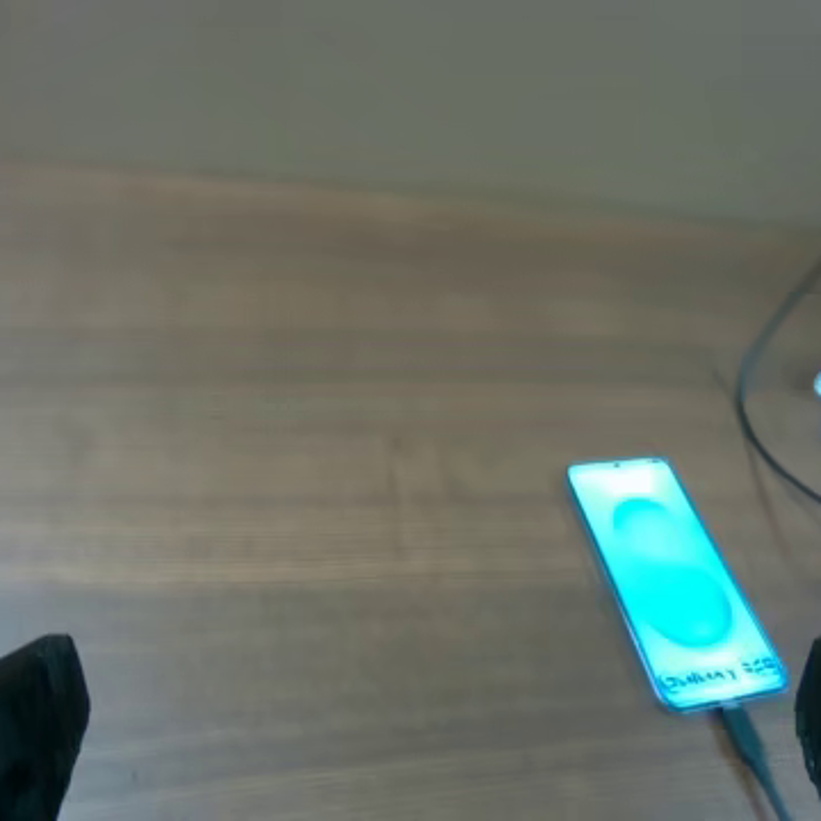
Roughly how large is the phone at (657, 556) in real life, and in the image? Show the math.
Actual size ≈ 14.7 cm
Edges: (610, 460), (730, 701)
Size in the image = √((730 - 610)² + (701 - 460)²) = 269 px
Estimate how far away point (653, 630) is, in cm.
36.9
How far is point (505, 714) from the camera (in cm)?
33.3
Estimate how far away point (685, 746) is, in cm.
33.7
